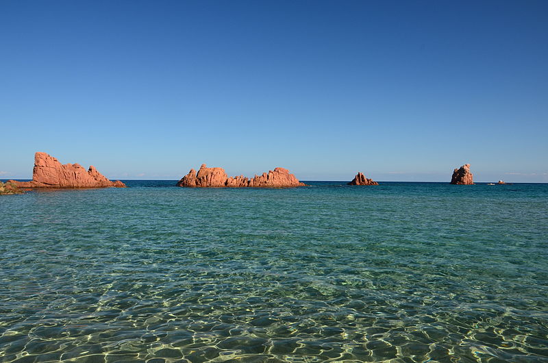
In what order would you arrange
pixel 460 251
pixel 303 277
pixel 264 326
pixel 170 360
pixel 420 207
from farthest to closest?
pixel 420 207 > pixel 460 251 > pixel 303 277 > pixel 264 326 > pixel 170 360

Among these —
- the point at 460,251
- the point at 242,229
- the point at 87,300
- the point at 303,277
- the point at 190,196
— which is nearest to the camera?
the point at 87,300

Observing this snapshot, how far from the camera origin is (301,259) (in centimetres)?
1524

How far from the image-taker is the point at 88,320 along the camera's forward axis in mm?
8578

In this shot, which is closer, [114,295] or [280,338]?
[280,338]

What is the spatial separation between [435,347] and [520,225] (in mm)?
25957

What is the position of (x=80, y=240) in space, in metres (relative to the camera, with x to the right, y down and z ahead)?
(-11.70, 3.58, 19.34)

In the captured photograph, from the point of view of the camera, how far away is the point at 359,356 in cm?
703

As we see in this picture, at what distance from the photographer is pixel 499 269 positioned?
45.0 ft

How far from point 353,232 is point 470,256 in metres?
8.06

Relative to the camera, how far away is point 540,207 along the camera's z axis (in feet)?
153

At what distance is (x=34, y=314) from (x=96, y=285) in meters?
2.46

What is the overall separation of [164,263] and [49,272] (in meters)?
4.34

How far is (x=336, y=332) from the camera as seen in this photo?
8078mm

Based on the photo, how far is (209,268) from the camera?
13641 mm

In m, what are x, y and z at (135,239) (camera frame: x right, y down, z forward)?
(-8.60, 3.61, 19.94)

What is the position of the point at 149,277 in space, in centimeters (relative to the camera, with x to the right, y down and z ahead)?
(-476, 369, 1226)

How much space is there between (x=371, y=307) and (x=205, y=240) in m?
12.4

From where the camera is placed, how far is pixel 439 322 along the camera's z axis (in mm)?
8688

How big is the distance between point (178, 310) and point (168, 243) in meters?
9.91

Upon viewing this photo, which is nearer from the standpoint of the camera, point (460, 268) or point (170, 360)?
point (170, 360)

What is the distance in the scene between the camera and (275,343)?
24.6 feet

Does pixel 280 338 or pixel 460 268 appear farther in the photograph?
pixel 460 268
